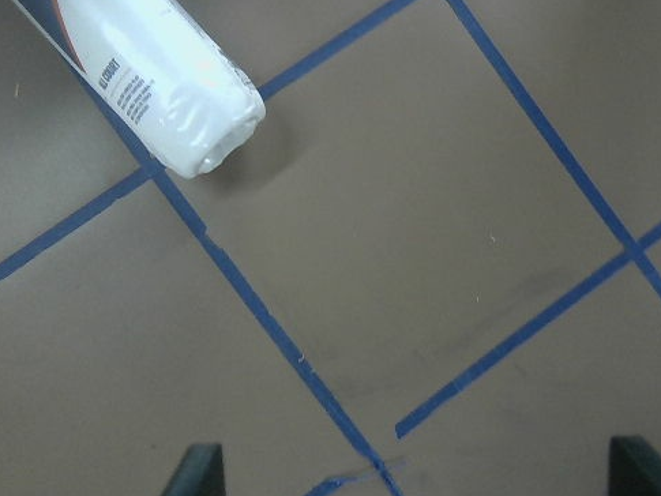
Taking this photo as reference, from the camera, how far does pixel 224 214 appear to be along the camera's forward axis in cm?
43.6

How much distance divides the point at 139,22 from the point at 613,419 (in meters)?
0.408

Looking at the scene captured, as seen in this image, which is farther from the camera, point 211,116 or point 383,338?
point 383,338

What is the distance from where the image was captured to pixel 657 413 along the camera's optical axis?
0.449 metres

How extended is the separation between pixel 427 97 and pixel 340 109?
0.205 ft

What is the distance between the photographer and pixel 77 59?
0.373 metres

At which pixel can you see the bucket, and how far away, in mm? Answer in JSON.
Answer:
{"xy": [104, 22], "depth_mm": 358}

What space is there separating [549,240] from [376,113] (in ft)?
0.502

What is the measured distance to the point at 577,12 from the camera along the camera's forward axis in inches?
17.58

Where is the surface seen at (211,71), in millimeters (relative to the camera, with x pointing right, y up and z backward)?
(-68, 102, -366)

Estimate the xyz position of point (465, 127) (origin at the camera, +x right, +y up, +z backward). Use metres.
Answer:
(0.096, 0.086, -0.443)

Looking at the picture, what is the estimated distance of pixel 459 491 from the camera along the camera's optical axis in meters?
0.443

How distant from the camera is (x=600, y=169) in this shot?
0.447 metres

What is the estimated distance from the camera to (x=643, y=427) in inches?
17.65

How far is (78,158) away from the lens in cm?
43.1

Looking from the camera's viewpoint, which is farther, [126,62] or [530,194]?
[530,194]

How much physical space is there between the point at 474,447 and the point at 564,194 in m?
0.191
